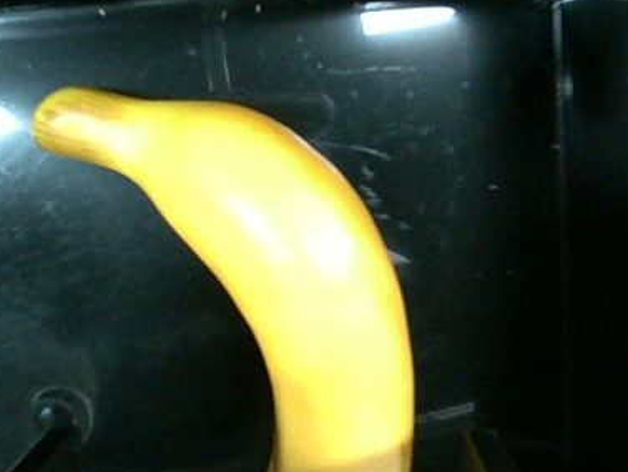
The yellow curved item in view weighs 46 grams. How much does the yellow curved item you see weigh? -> 46 grams
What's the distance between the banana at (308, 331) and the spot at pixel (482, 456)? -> Around 0.046 meters.
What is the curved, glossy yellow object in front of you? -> It looks like a banana, possibly a plastic one.
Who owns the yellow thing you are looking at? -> I can't tell from the photo who owns it.
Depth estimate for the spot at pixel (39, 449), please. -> Roughly 0.138 meters.
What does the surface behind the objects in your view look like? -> It is a dark, shiny, scuffed surface with bright light reflections on it.
